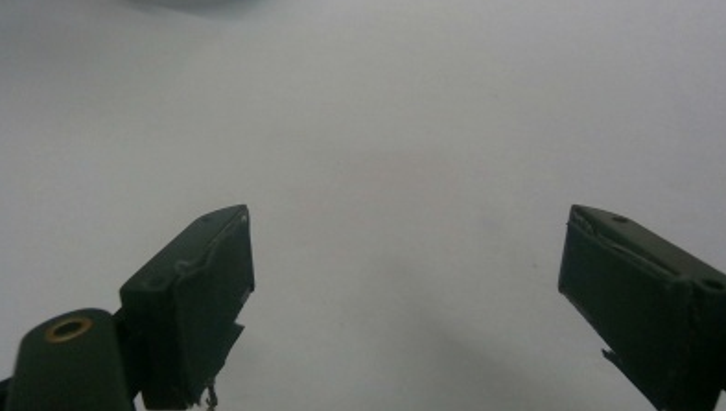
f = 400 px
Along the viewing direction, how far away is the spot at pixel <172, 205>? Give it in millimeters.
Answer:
Depth: 170 millimeters.
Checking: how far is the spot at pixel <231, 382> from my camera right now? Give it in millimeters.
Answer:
It's about 130 millimeters away.
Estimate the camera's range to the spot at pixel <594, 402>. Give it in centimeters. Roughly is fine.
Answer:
Somewhere near 13 centimeters.
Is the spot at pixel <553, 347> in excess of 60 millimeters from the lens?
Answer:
Yes
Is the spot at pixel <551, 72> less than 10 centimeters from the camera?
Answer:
No
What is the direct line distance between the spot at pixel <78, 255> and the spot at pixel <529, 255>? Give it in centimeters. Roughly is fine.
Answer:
Approximately 18 centimeters.
